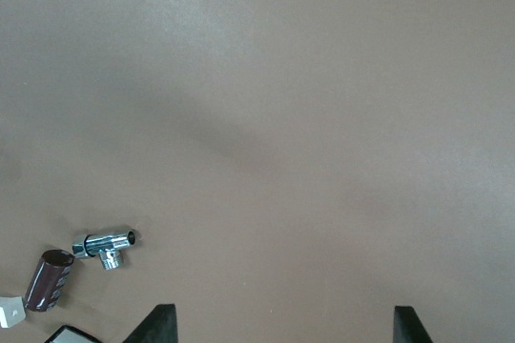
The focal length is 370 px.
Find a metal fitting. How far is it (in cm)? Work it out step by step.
Position in the image: (107, 245)
Endpoints: (103, 233), (106, 268)
Span in the image = sqrt((106 - 103)^2 + (268 - 233)^2) = 35 px
Actual span: about 3.7 cm
Distance = focal length * actual span / span in the image = 370 * 3.7 / 35 = 39.1 cm
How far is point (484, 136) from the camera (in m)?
0.36
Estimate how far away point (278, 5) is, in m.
0.34
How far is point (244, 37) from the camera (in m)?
0.35
